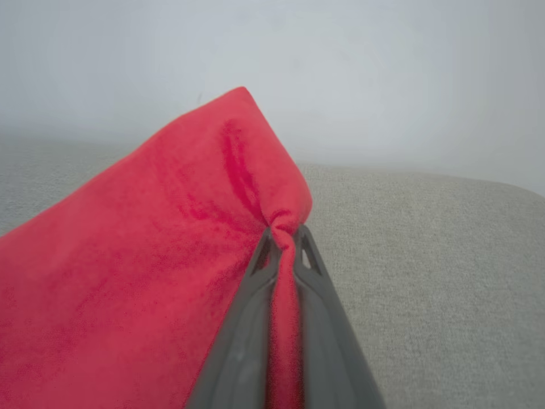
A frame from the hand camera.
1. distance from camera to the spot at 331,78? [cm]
38.5 centimetres.
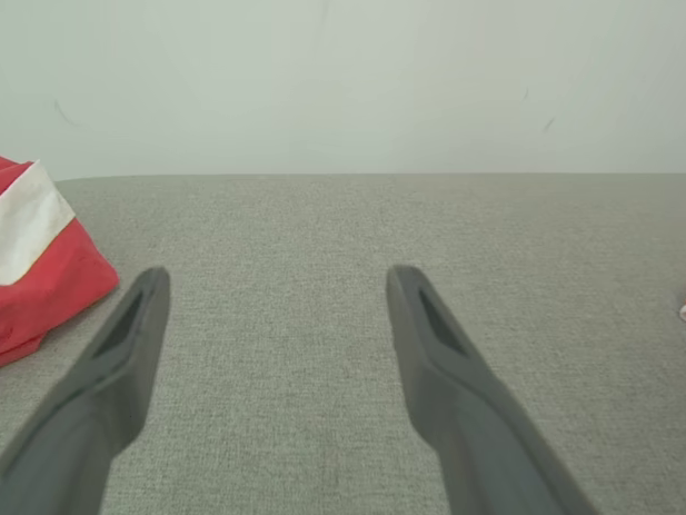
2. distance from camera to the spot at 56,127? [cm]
63.9 centimetres.
